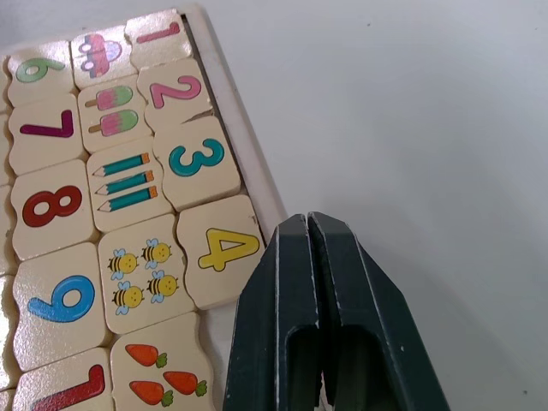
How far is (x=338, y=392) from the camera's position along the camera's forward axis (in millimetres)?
65

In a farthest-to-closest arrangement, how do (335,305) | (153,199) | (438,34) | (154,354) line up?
1. (438,34)
2. (153,199)
3. (154,354)
4. (335,305)

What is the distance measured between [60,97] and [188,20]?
0.229 ft

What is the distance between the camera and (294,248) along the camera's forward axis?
76 mm

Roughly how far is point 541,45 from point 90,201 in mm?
207

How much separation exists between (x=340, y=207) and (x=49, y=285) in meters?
0.102

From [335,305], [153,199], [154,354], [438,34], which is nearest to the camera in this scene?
[335,305]

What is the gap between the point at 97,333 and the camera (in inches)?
3.99

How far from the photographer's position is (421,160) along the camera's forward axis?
0.127m

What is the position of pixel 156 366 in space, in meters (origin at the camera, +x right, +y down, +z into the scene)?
(-0.034, 0.049, 0.097)

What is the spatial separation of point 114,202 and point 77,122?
0.144 feet

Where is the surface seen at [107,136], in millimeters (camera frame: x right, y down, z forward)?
(-66, -27, 132)

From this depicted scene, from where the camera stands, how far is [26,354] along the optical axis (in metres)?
0.099

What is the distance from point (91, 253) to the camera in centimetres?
11.2

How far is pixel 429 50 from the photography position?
0.151m

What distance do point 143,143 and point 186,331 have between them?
0.074 m

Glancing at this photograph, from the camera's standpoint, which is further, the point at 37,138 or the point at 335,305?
the point at 37,138

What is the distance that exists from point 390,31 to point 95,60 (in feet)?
0.456

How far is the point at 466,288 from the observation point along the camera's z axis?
107 mm

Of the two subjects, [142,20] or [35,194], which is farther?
[142,20]

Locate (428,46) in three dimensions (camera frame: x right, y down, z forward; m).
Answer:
(0.073, -0.073, 0.152)

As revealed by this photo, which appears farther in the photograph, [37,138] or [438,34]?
[438,34]

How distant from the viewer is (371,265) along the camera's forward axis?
0.072 m
